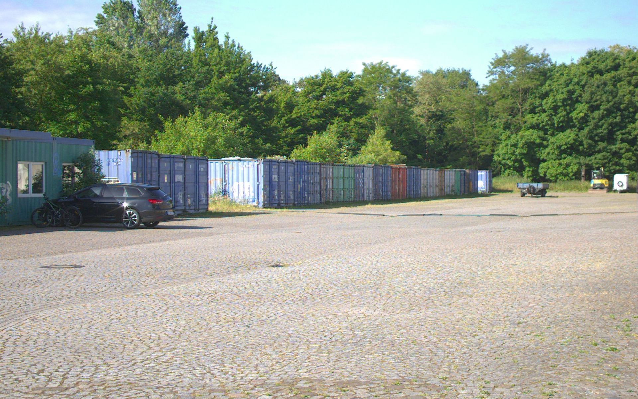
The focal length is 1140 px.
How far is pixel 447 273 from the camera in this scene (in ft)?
58.8

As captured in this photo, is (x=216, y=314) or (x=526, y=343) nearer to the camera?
(x=526, y=343)

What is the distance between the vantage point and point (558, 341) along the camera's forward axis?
10.2 meters

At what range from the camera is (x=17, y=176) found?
120 feet

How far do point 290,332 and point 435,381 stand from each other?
3089mm

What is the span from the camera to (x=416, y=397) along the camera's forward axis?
25.9 ft

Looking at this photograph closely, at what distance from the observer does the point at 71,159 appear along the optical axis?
39.8 m

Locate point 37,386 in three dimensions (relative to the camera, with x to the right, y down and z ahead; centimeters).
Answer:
(-209, 141, 850)

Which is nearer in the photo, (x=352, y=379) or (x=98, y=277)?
(x=352, y=379)

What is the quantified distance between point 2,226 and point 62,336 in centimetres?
2452

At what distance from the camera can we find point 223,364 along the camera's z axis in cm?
941

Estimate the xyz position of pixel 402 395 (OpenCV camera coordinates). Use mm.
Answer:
(600, 1386, 7934)

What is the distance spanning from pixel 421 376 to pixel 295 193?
52981 mm

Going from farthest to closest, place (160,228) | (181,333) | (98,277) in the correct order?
1. (160,228)
2. (98,277)
3. (181,333)

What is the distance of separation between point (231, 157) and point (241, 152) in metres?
10.4

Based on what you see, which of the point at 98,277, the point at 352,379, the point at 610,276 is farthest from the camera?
the point at 98,277

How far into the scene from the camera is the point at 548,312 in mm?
12122

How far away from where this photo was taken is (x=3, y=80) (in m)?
68.0

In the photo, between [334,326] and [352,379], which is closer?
[352,379]

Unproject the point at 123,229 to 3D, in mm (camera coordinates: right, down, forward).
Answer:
(-5986, 1040, 35316)

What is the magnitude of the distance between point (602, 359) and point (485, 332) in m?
1.63

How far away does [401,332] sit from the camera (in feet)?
36.4

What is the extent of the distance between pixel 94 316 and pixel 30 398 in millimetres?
4904
